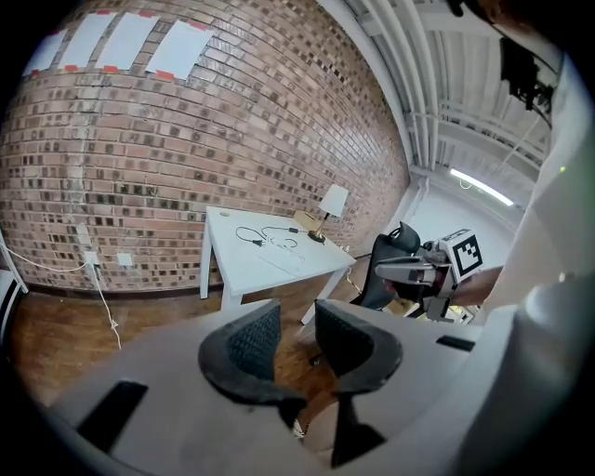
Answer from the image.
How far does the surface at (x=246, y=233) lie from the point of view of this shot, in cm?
Depth: 64.2 cm.
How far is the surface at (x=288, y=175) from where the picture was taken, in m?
That's 0.951 m.
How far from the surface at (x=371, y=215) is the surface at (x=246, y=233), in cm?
Roughly 228.0 cm in a straight line.
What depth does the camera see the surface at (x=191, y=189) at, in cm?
Somewhere near 62.0 cm.
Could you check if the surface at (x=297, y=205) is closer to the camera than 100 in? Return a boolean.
true
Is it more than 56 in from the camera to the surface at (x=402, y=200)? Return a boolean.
true
